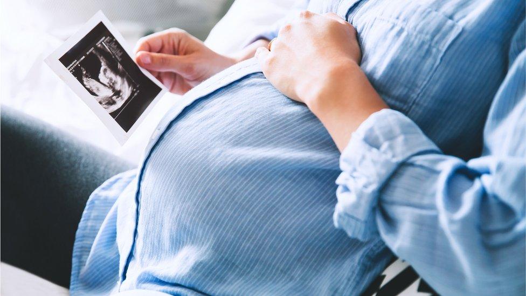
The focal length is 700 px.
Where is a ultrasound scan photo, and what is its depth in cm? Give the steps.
Location: (110, 76)
Edge pixels: (80, 40), (142, 112)
Apparent span = sqrt((142 - 80)^2 + (112 - 40)^2) = 95 px
Actual span: about 10.7 cm
Depth = focal length * actual span / apparent span = 700 * 10.7 / 95 = 78.8 cm
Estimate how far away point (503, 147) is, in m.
0.563
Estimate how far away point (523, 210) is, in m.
0.537
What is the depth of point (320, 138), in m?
0.668
